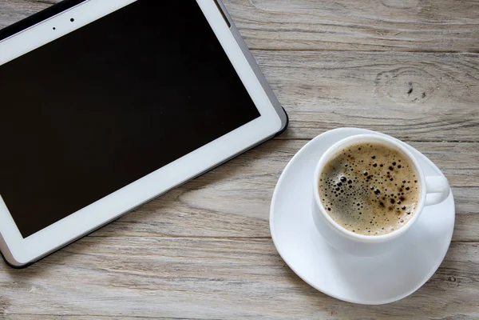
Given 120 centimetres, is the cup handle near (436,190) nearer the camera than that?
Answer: yes
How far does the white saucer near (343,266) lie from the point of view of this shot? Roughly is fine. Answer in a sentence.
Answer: The distance between the lens and the white saucer near (343,266) is 70 centimetres.
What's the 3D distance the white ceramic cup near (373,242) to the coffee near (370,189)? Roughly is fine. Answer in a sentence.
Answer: The white ceramic cup near (373,242) and the coffee near (370,189) sit about 4 centimetres from each other.
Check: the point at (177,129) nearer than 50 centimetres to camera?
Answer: no
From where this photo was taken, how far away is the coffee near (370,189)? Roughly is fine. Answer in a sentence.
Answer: Measured from the camera, the coffee near (370,189) is 67 centimetres away.
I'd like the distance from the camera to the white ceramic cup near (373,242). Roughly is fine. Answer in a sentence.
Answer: The camera's distance to the white ceramic cup near (373,242) comes out to 64 centimetres.
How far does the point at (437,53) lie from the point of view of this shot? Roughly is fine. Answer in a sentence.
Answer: From the lens, the point at (437,53) is about 76 centimetres away.
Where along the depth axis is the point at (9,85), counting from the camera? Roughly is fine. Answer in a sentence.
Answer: Along the camera's viewing axis, the point at (9,85) is 73 centimetres out.
